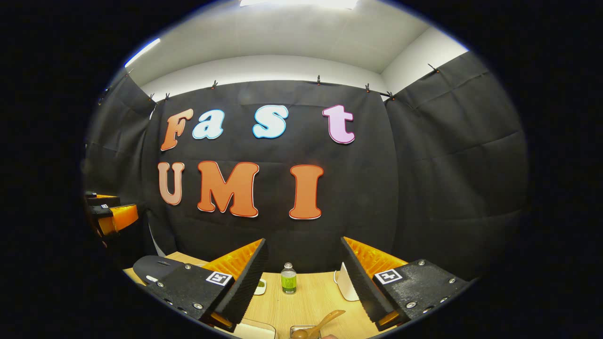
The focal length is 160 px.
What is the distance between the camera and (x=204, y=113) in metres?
0.777

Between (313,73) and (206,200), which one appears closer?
(206,200)

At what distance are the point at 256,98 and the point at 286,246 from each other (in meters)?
1.001

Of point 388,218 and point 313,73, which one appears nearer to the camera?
point 388,218

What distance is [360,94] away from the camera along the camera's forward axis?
3.193 ft

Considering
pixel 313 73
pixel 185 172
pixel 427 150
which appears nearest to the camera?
pixel 427 150

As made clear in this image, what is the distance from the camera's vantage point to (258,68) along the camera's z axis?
54.80 inches

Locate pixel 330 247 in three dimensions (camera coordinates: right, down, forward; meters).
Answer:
(0.147, 0.458, 0.712)

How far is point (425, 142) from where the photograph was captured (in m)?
0.640

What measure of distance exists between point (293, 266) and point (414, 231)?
27.96 inches

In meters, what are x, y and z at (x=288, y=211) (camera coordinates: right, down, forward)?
(-0.075, 0.222, 0.740)

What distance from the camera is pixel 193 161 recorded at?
28.83 inches

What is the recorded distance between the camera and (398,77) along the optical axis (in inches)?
51.23

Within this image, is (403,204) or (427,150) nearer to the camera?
(427,150)

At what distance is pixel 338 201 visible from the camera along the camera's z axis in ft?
2.513

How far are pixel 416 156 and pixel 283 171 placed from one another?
30.90 inches

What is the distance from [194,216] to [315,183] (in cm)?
74.9

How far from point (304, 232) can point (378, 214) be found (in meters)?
0.441

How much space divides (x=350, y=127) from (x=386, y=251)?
92.5cm

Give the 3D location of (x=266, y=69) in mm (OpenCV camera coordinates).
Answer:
(-443, -1447, 1403)

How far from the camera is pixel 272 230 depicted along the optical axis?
71.6 centimetres

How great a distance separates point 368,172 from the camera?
812 millimetres

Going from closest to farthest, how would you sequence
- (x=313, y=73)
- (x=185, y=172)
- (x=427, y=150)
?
(x=427, y=150), (x=185, y=172), (x=313, y=73)
